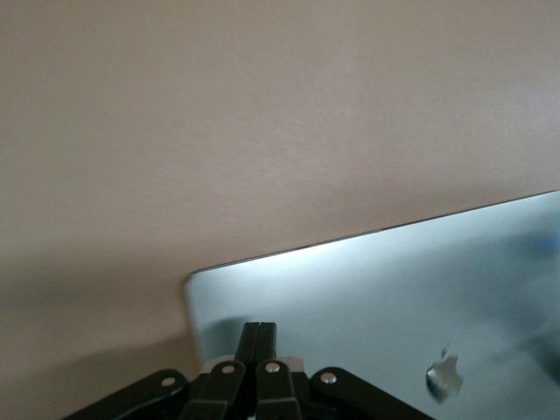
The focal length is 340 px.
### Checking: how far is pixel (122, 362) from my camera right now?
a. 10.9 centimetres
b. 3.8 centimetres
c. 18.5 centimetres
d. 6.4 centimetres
c

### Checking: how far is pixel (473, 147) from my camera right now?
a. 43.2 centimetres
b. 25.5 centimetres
b

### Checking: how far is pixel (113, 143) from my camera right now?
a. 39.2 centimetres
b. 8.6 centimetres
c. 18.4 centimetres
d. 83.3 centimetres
c

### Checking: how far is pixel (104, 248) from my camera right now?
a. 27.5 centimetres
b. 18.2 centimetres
b

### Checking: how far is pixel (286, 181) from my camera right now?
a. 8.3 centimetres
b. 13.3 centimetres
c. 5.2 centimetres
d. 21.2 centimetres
d

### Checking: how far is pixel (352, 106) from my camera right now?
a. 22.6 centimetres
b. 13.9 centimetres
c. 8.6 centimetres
a

